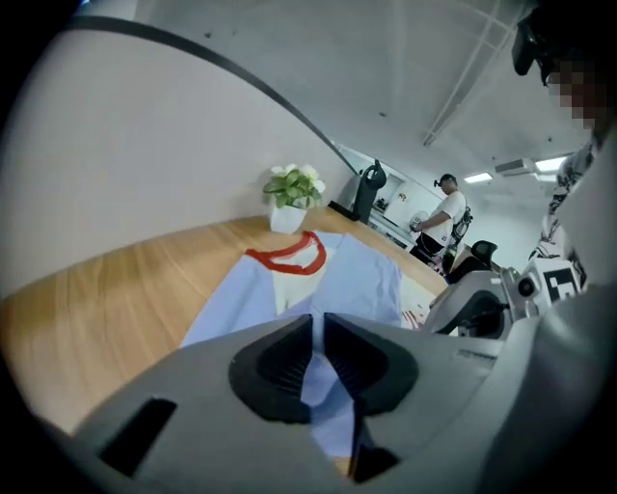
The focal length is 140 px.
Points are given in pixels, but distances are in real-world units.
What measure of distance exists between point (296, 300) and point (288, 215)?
16.8cm

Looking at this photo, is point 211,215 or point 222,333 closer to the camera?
point 222,333

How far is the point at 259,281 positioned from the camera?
7.03 inches

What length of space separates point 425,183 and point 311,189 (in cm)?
561.0

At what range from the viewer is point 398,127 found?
3.560 meters

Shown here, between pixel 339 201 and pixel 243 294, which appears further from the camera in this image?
pixel 339 201

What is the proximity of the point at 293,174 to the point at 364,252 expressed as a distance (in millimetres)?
275

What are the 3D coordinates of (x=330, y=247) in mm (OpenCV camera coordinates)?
(40, 7, 352)

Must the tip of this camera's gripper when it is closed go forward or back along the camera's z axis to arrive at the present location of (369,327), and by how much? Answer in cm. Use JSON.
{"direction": "back", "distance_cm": 3.2}

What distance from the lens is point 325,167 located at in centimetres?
48.2

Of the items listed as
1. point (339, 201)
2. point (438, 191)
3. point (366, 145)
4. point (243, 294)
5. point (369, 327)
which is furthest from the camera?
point (366, 145)

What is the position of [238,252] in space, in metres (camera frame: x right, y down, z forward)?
(-0.116, 0.012, 0.211)

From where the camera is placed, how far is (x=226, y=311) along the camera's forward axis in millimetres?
127

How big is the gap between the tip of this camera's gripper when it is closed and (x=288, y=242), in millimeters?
201

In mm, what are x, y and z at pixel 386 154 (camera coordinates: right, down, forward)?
(2478, -3077, 4243)

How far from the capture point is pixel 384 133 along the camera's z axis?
3.906m

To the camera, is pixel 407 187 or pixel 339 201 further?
pixel 407 187

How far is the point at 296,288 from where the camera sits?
0.198 metres

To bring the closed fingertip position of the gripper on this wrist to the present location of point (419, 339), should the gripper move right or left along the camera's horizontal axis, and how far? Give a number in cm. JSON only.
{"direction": "right", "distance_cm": 4.6}

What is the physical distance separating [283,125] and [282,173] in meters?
0.093

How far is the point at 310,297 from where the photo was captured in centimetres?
19.3

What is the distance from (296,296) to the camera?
0.608ft

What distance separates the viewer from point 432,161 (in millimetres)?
3568

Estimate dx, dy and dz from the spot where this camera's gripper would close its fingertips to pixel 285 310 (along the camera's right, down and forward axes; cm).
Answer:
(-4.1, 2.4, 5.1)

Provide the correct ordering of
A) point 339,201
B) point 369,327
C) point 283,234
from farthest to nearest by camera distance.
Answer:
point 339,201
point 283,234
point 369,327

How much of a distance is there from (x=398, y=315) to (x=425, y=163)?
566.7 centimetres

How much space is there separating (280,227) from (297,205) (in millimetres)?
59
